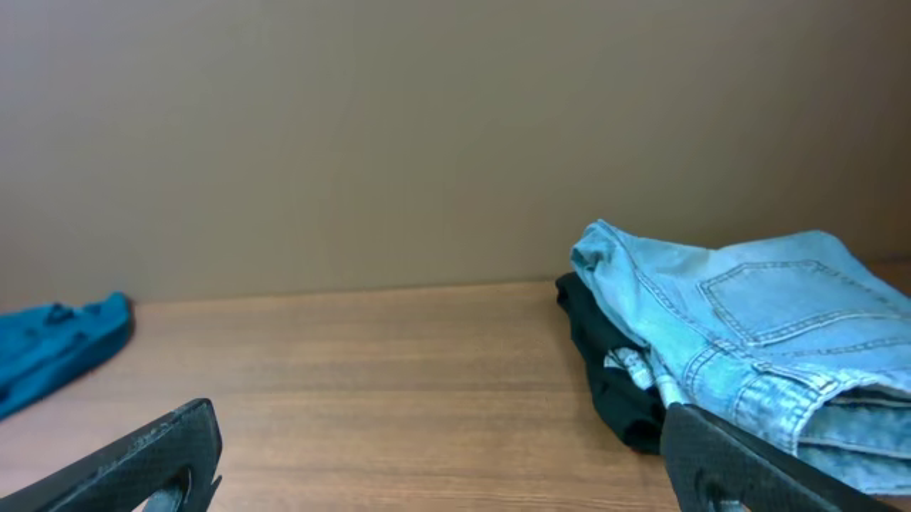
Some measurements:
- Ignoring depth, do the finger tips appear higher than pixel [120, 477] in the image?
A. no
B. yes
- B
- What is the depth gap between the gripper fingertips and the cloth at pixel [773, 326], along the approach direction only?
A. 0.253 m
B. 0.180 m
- A
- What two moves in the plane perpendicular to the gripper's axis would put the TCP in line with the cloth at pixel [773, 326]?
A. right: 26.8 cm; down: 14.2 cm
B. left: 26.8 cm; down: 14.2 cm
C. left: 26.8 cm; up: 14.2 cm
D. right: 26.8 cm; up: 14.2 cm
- A
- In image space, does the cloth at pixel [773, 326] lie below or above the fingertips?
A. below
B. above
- B
